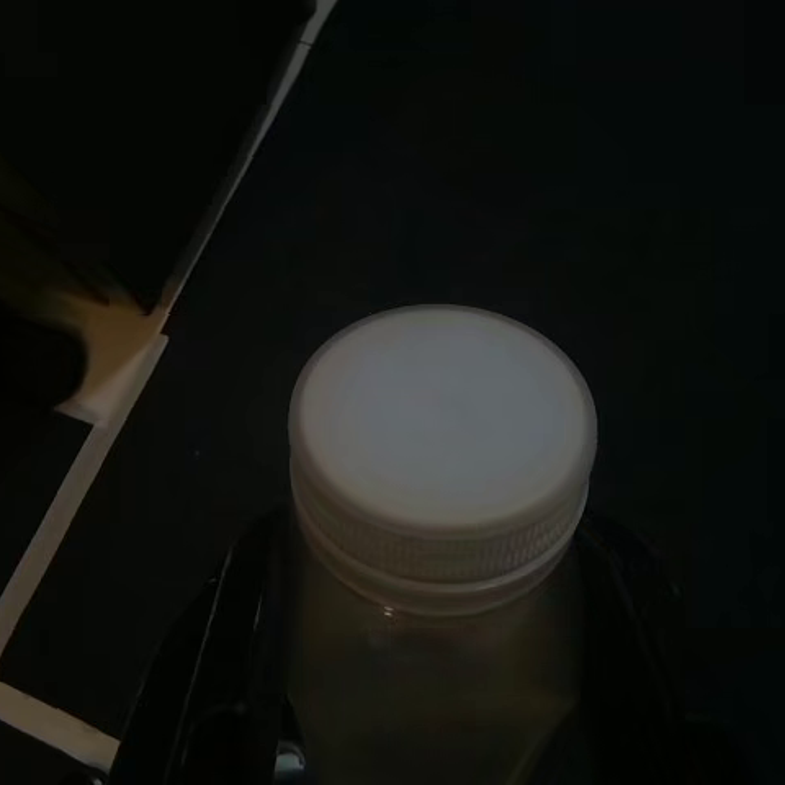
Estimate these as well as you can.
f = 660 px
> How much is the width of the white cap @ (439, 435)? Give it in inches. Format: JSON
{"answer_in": 1.3}
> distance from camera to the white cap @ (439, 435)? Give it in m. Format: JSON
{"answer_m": 0.072}
